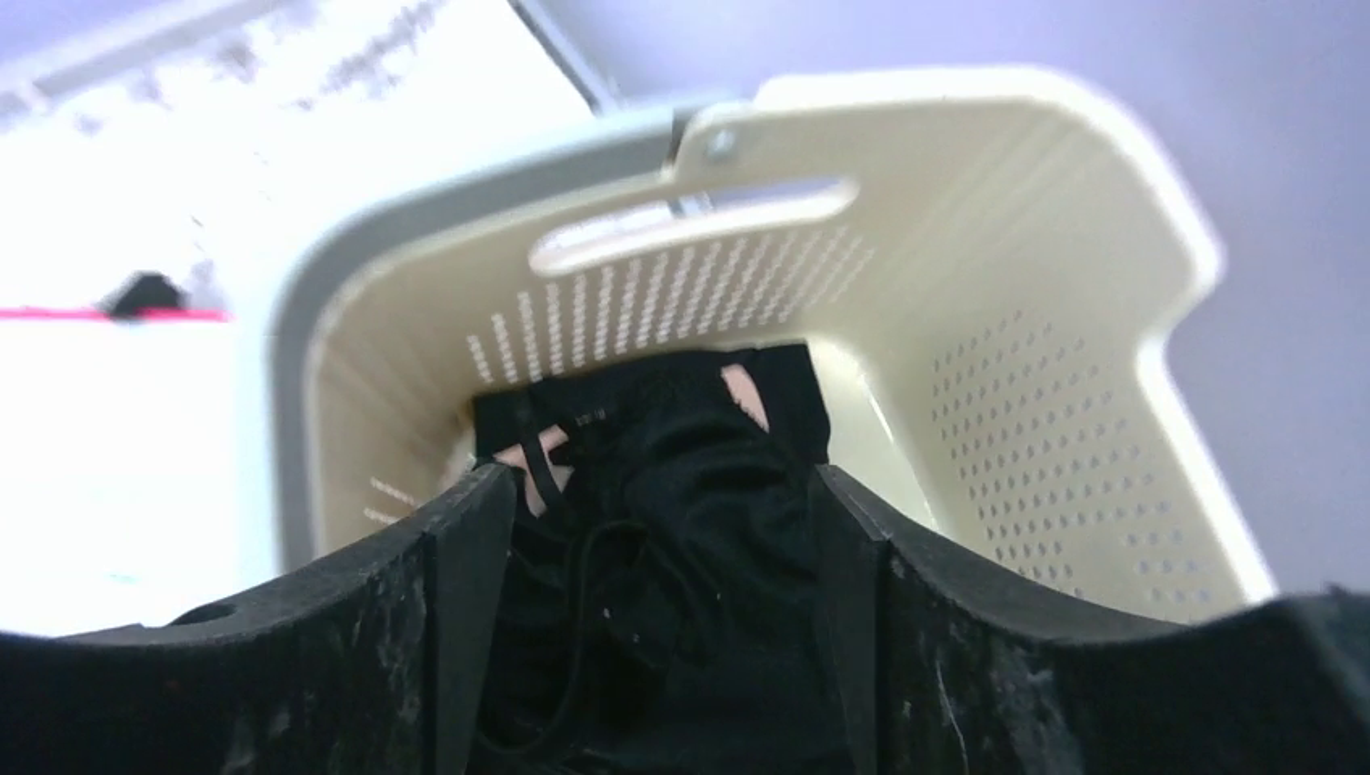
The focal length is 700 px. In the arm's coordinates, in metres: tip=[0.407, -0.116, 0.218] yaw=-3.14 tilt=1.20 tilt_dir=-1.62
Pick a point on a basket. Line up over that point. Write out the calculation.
Basket: at (953, 230)
Going straight down, the gripper lands at: (623, 544)
Offset right in the picture: about 0.119 m
Offset up in the picture: about 0.111 m
Picture right, in the arm's axes = (cos(yaw), sin(yaw)) = (cos(-3.14), sin(-3.14)) = (-1.000, -0.002)
Picture up, in the arm's axes = (-sin(yaw), cos(yaw)) = (0.002, -1.000)
Move = offset right * picture right + offset up * picture up = 0.119 * (-1.000, -0.002) + 0.111 * (0.002, -1.000) = (-0.119, -0.111) m
Target = tip + move = (0.407, -0.116) + (-0.119, -0.111) = (0.288, -0.227) m
Distance to move = sqrt((-0.119)^2 + (-0.111)^2) = 0.163 m
Lined up to begin with (within 0.02 m)? 0.163 >= 0.02, so no
